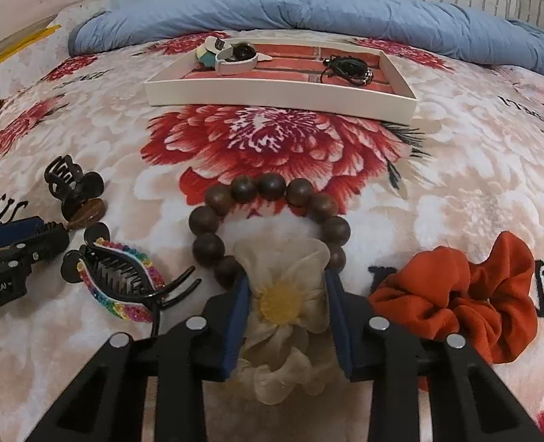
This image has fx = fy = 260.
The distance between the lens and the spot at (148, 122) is twenty-six centimetres.
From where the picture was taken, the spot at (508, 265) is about nine centimetres away.
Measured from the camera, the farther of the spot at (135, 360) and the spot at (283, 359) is the spot at (283, 359).
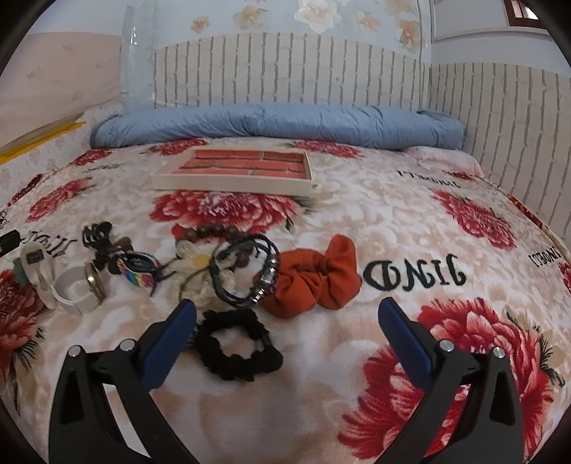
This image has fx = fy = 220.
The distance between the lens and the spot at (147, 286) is twenty centimetres.
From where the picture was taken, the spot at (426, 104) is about one hundred eight centimetres away.
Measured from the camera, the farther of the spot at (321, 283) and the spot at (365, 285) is the spot at (365, 285).
